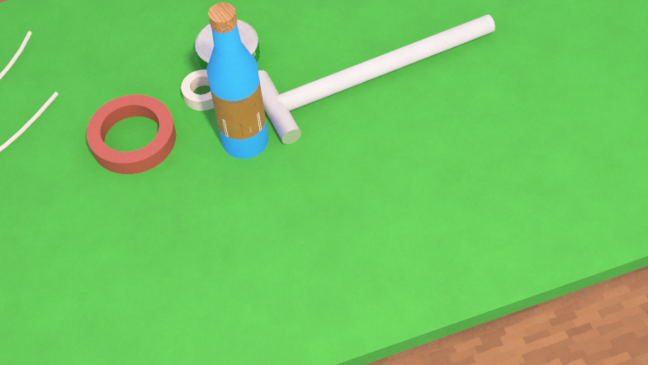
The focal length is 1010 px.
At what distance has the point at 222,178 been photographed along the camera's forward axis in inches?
49.86

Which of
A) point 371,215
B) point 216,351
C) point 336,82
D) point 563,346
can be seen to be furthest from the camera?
point 563,346

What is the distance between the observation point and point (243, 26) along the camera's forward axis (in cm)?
136.7

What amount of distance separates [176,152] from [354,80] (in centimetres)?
25.0

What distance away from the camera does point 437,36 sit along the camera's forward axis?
1351mm

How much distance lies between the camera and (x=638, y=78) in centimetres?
132.7

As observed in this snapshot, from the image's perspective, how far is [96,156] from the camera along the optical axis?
1.27m

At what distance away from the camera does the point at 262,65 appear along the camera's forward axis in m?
1.37

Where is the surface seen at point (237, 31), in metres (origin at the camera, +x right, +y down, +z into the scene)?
(-0.097, -0.168, 1.130)

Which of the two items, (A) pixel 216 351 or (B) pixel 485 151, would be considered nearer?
(A) pixel 216 351

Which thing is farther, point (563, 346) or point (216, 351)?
point (563, 346)

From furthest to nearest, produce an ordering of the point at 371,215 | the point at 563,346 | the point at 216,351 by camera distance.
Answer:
1. the point at 563,346
2. the point at 371,215
3. the point at 216,351

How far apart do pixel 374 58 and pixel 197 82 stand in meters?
0.24

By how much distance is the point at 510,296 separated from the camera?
1.15 m

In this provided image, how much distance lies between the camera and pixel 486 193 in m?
1.24

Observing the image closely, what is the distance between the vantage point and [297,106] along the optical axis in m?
1.31

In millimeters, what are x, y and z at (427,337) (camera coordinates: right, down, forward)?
(117, 175, 1144)

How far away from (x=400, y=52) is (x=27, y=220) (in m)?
0.53

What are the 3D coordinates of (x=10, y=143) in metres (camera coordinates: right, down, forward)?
(-0.408, -0.051, 1.312)

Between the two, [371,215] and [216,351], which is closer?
[216,351]

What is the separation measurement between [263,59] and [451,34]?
25.6cm

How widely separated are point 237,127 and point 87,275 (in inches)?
9.91

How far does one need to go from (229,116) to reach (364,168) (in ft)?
0.60
